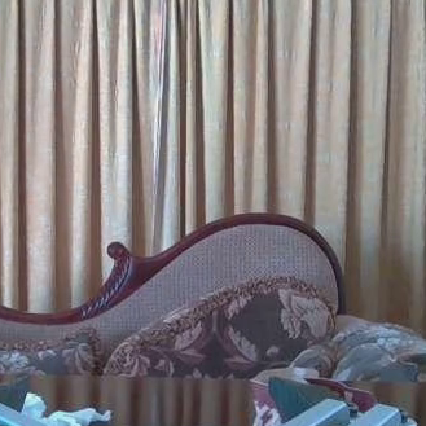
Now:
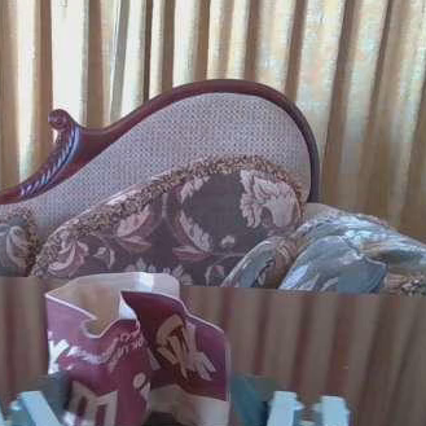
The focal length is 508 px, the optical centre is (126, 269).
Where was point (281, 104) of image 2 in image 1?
[306, 231]
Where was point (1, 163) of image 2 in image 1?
[56, 289]
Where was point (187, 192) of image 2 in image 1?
[233, 309]
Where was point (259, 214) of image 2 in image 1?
[298, 326]
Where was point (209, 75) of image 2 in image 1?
[237, 208]
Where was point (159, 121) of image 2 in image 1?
[202, 249]
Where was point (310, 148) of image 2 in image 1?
[334, 267]
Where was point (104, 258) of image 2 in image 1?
[164, 369]
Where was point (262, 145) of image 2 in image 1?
[293, 267]
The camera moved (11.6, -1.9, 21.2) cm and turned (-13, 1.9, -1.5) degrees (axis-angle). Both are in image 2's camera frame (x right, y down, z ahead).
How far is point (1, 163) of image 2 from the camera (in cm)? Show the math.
In image 1: (56, 289)
Lens distortion: small
With the camera's turn undone = (56, 289) rotated by (13, -1.9, 1.5) degrees = (38, 170)
Shift in x = 38 − 1 = 37 px
Pixels from centre = 38 − 126 = -88 px
Depth = (focal length × move right − pixels from centre × move ahead) / shift = (508 × 11.6 − (-88) × 21.2) / 37 = (5892.8 − (-1865.6)) / 37 = 7758.4 / 37 = 209.7 cm
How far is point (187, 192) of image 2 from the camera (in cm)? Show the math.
In image 1: (233, 309)
Lens distortion: small
With the camera's turn undone = (233, 309) rotated by (13, -1.9, 1.5) degrees = (217, 196)
Shift in x = 217 − 187 = 30 px
Pixels from centre = 217 − 126 = 91 px
Depth = (focal length × move right − pixels from centre × move ahead) / shift = (508 × 11.6 − 91 × 21.2) / 30 = (5892.8 − 1929.2) / 30 = 3963.6 / 30 = 132.1 cm
